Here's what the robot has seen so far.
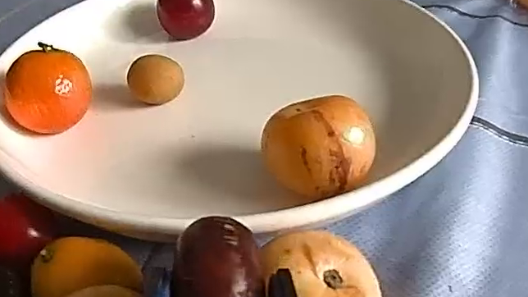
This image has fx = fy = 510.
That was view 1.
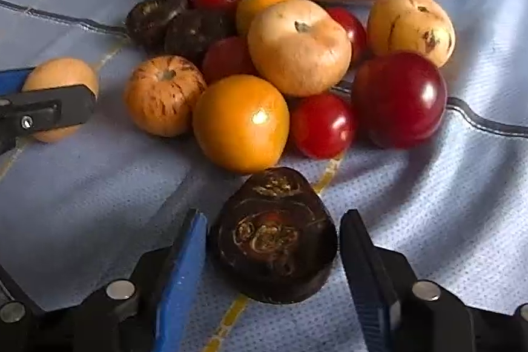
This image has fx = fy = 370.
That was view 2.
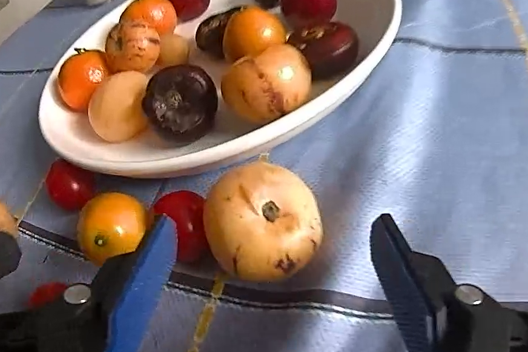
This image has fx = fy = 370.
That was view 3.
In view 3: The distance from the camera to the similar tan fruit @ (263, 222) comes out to 129 mm.
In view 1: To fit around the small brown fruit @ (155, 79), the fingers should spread 31 mm.
